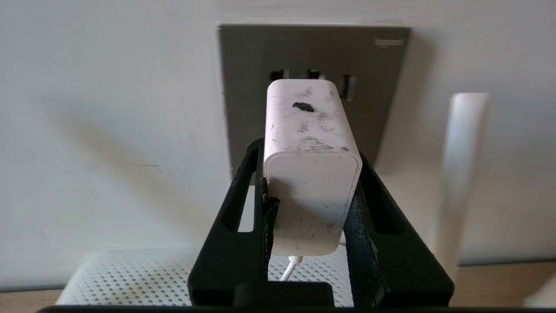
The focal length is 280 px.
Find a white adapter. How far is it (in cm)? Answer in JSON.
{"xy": [311, 164], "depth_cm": 8.8}
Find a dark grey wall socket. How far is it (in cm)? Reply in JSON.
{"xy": [350, 55], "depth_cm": 13.5}
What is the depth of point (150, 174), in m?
0.171
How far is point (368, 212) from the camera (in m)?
0.085
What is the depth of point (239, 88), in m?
0.140
